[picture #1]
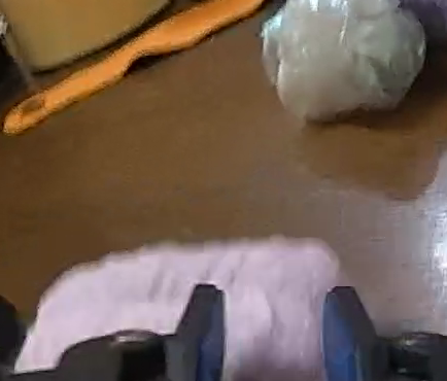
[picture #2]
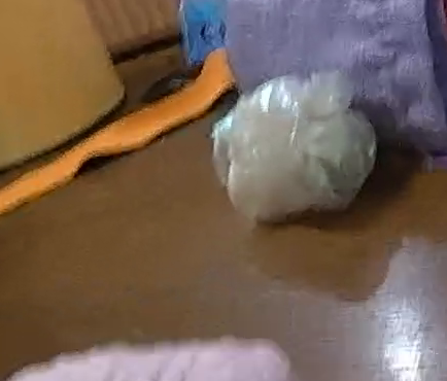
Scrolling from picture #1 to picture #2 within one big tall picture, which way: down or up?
Up.
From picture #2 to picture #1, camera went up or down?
Down.
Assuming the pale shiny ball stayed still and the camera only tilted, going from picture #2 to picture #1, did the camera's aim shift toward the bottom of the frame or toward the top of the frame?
Toward the bottom of the frame.
